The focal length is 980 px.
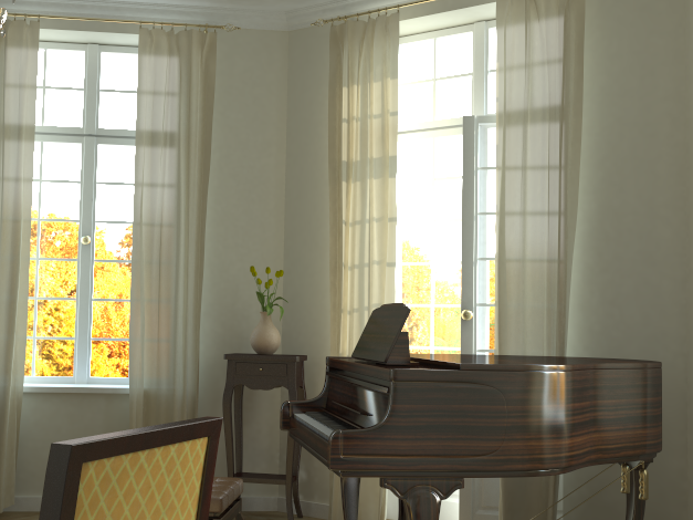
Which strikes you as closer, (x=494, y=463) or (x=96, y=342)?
(x=494, y=463)

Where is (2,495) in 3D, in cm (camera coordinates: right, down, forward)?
(-228, 156, 637)

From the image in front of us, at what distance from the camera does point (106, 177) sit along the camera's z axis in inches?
284

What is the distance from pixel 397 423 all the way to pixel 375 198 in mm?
2781

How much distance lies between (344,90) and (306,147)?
57 cm

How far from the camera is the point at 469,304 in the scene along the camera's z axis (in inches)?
247

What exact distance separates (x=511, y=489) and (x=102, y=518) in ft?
13.6

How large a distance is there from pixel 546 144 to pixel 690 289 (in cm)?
116

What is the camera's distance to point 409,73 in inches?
276

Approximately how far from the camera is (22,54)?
665 cm

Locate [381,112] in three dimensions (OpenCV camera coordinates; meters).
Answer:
(0.23, -0.98, 6.53)

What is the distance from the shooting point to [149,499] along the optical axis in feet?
7.02

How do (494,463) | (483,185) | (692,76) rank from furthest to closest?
(483,185), (692,76), (494,463)

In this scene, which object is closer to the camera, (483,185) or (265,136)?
(483,185)

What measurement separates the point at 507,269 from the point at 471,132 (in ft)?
3.28

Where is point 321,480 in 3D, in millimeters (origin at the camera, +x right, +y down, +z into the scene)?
(-179, 1530, 6808)

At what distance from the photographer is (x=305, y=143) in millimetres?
7077

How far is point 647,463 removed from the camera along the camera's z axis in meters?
5.02

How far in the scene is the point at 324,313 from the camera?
6886 mm

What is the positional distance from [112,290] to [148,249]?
59 centimetres

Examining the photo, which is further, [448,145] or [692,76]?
[448,145]

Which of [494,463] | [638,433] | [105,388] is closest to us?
[494,463]

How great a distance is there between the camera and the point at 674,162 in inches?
222
